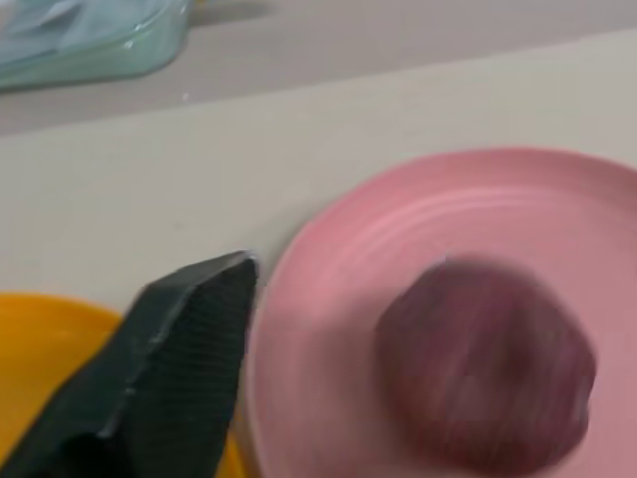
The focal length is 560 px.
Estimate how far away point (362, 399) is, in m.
0.18
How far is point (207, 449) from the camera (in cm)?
7.6
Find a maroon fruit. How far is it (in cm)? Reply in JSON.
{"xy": [485, 365], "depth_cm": 14.5}
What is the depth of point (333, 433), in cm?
16.7
